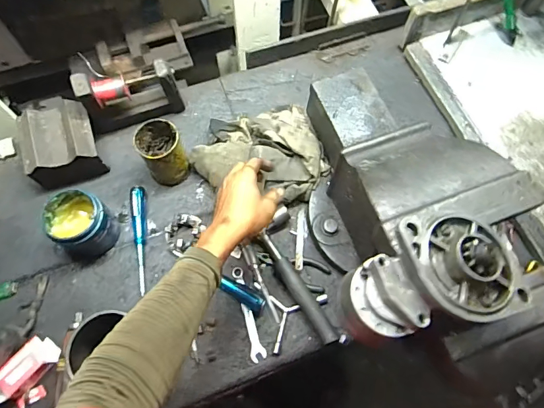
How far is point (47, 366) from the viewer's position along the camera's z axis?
2.081 ft

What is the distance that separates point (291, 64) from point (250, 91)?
0.12 metres

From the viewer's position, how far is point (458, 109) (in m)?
0.81

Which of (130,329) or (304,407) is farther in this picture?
(304,407)

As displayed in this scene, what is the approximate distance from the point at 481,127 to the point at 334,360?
1006 millimetres

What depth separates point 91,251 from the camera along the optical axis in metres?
0.70

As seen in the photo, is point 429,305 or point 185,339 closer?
point 429,305

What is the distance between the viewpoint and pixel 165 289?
0.45 metres

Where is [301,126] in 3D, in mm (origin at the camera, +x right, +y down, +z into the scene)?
(57, -148, 738)

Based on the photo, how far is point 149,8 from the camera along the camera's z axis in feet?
6.84

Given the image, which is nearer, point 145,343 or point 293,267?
point 145,343

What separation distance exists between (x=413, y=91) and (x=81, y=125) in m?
0.69

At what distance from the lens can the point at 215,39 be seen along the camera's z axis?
1.35 meters

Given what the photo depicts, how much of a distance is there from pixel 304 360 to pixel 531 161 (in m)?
1.08

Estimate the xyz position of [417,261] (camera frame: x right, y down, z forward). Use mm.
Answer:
(132, 52, 354)

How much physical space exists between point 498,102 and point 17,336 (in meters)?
0.99

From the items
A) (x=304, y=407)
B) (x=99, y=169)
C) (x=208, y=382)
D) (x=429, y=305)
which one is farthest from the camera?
(x=304, y=407)

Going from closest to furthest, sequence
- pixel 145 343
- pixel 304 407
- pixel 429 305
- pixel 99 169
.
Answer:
pixel 429 305, pixel 145 343, pixel 99 169, pixel 304 407

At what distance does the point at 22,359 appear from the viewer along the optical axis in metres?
0.62

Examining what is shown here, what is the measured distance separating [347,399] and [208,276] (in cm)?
115.4

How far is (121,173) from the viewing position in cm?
77.2

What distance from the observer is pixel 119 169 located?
77.3 cm

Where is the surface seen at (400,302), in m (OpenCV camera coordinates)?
(0.117, 0.090, 0.356)
